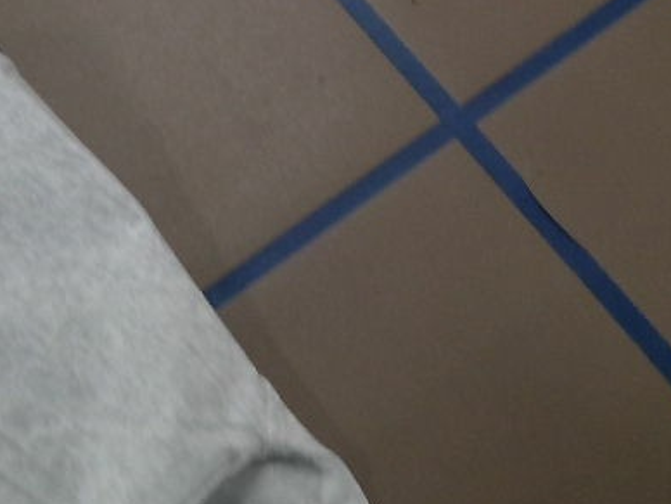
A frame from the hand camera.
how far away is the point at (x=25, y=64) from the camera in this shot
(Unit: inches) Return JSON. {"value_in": 14.3}
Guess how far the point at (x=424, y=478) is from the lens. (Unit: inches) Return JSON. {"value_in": 11.6}
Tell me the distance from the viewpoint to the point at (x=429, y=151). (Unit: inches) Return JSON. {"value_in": 13.4}
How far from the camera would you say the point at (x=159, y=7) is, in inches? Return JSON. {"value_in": 14.5}
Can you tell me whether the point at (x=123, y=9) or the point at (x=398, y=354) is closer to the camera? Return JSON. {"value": "point at (x=398, y=354)"}
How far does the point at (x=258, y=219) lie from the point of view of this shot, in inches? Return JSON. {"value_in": 13.1}
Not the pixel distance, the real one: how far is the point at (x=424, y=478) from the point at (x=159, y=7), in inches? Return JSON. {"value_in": 9.4}
